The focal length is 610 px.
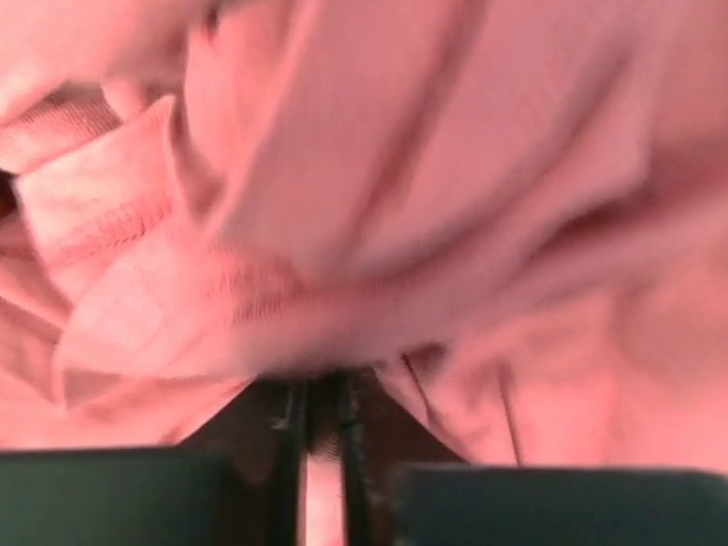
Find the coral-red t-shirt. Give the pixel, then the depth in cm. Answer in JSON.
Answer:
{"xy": [349, 134], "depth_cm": 9.1}

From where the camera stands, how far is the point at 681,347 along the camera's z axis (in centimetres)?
13.5

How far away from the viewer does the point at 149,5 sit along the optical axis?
0.090 m

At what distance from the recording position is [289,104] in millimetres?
88

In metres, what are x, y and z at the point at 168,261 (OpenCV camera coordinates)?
(-0.035, -0.002, 0.107)

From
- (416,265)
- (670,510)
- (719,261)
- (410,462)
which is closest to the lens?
(670,510)

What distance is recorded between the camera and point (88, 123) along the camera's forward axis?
4.29 inches

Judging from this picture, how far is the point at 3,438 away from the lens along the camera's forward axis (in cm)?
16.3

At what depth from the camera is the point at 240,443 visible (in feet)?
0.275

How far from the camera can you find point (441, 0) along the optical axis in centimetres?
8.5

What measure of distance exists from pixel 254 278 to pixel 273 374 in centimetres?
1.9

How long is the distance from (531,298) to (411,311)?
27 millimetres

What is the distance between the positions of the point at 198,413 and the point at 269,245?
0.061 m

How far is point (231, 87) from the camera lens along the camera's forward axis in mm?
92

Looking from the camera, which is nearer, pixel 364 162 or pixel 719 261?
pixel 364 162

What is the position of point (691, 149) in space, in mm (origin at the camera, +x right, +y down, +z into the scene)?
(62, -24, 119)

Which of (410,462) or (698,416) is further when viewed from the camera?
(698,416)
